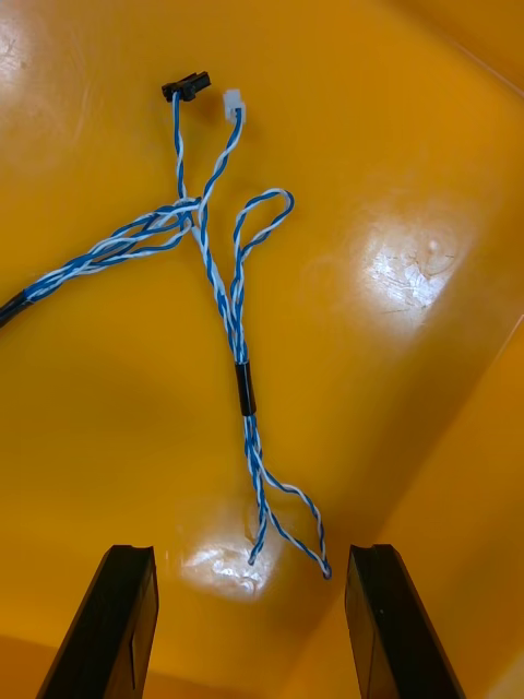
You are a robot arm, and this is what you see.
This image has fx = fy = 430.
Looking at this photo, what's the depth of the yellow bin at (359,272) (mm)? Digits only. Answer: 150
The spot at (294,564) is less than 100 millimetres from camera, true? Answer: no
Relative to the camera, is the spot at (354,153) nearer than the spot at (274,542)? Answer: yes
